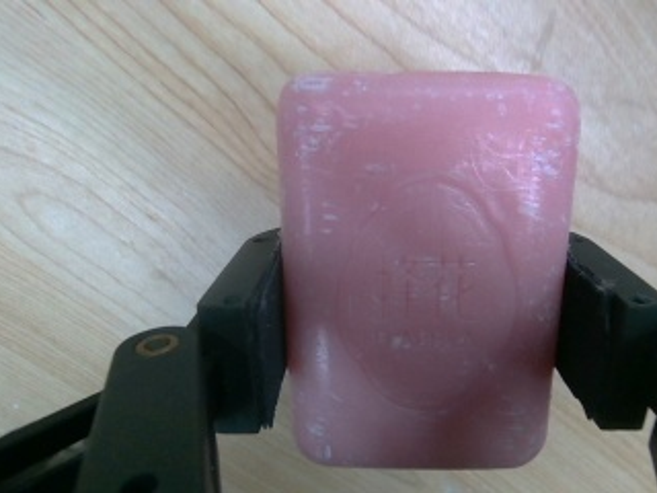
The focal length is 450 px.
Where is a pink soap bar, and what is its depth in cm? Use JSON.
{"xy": [428, 268], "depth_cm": 7.7}
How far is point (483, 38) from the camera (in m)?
0.107
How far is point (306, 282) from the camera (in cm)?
7.9
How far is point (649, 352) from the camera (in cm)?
7.3
